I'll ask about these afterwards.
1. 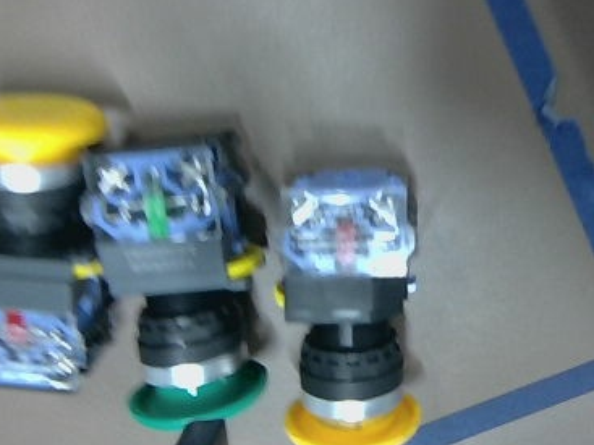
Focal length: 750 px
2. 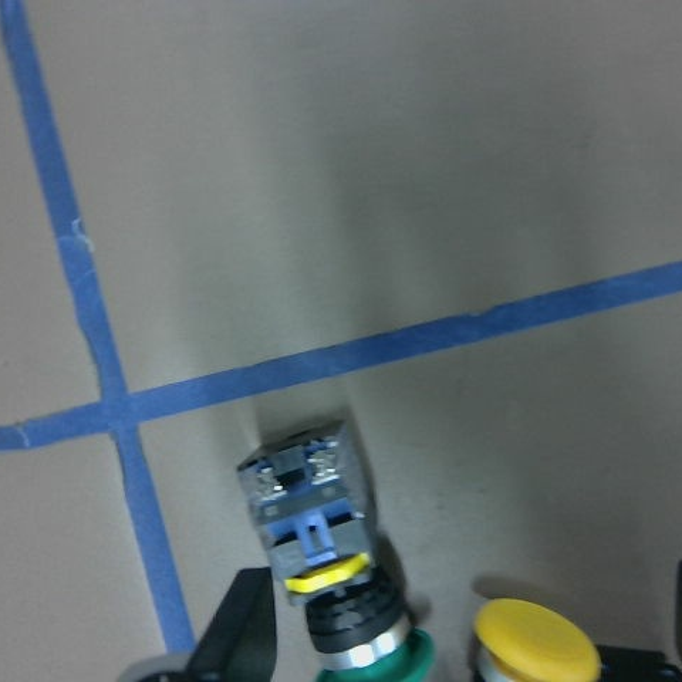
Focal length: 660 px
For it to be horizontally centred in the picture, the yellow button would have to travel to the left.
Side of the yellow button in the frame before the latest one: left.
